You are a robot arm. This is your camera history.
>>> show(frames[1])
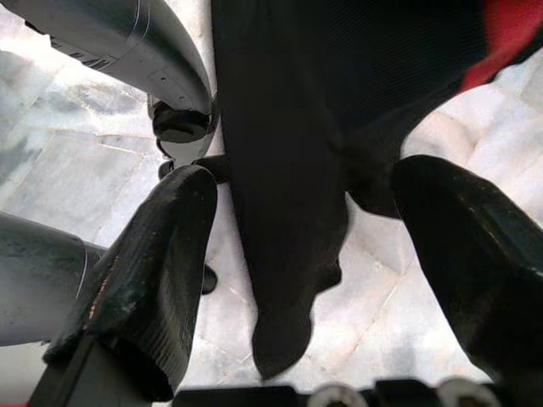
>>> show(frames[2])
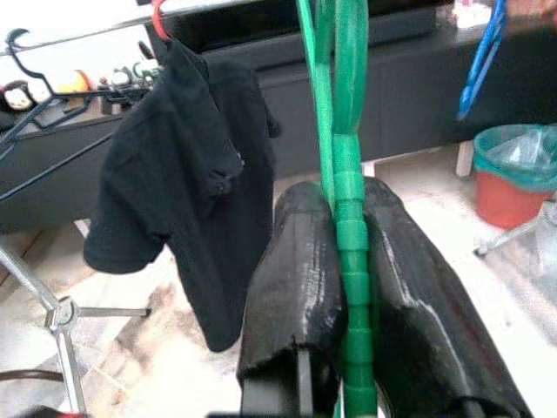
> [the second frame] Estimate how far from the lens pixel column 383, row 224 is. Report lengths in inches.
2.7
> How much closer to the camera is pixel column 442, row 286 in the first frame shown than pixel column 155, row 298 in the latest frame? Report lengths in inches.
42.2
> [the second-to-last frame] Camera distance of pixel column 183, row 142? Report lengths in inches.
20.7
